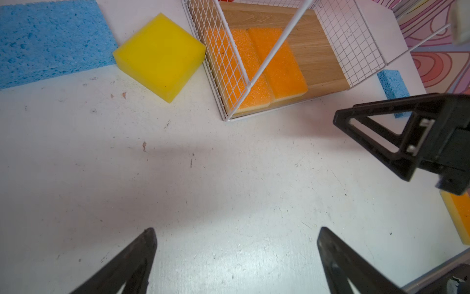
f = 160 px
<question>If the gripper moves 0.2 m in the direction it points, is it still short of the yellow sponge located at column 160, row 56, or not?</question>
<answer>no</answer>
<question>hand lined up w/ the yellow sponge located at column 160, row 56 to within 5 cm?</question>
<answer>no</answer>
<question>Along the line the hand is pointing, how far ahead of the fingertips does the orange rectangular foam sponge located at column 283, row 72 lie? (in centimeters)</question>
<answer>21.5 cm</answer>
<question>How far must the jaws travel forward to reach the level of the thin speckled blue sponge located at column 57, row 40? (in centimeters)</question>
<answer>14.6 cm</answer>
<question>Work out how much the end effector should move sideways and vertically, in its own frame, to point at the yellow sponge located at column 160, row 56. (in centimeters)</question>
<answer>left: 9.0 cm; up: 8.7 cm</answer>
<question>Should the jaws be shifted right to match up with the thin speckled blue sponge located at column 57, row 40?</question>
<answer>no</answer>
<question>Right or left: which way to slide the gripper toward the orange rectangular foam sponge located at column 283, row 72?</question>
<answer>right</answer>
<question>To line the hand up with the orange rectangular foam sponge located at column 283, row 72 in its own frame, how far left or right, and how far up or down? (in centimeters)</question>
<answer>right: 7.6 cm; up: 6.6 cm</answer>
